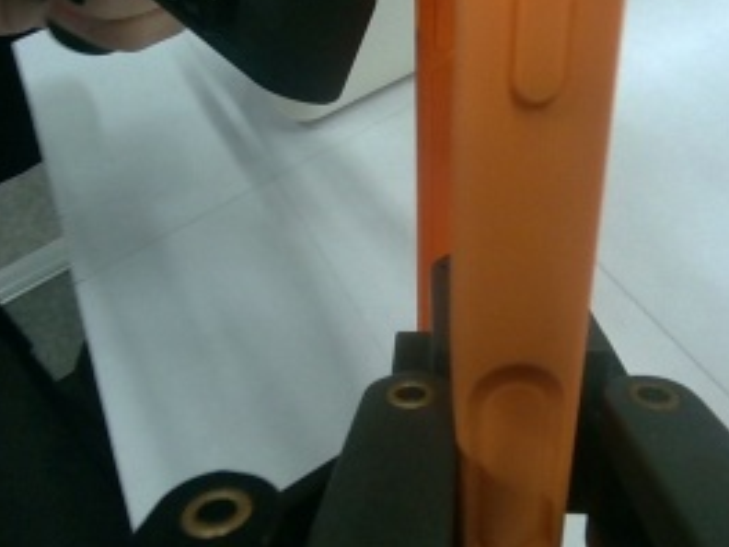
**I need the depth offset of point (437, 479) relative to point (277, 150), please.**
Depth difference is -262 millimetres.

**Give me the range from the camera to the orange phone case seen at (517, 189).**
Estimated at 56 millimetres.

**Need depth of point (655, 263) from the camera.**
Roughly 227 millimetres from the viewpoint.

